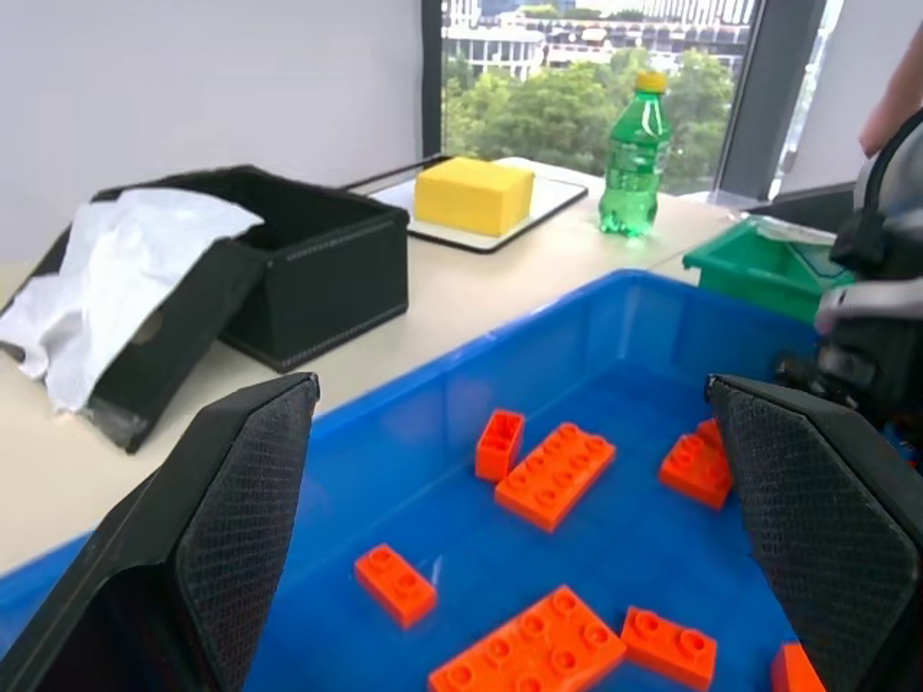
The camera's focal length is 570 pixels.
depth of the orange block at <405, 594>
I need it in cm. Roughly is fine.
21 cm
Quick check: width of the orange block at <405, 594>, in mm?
17 mm
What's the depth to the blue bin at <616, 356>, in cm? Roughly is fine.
37 cm
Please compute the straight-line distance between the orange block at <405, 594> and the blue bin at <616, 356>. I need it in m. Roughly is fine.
0.22 m
